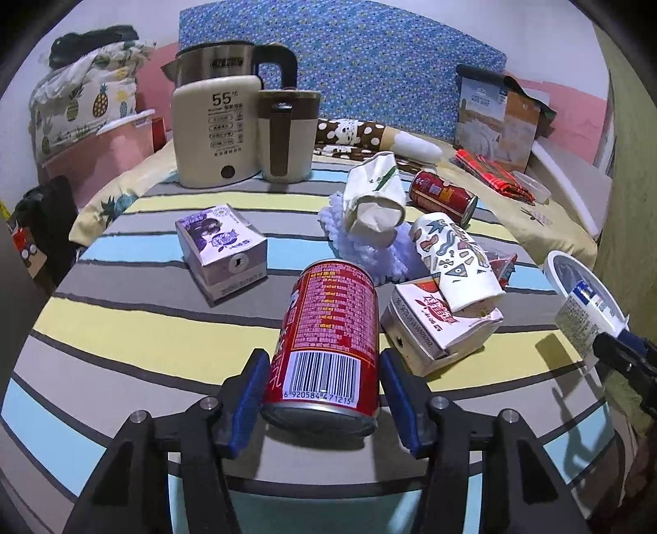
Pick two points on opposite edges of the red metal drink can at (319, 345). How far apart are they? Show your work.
True size ≈ 4.3 cm
Opposite edges: (278, 341), (378, 351)
Apparent size = √((378 − 278)² + (351 − 341)²) = 100 px
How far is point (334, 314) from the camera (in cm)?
10.8
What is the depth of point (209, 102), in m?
0.226
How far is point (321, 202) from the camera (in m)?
0.293
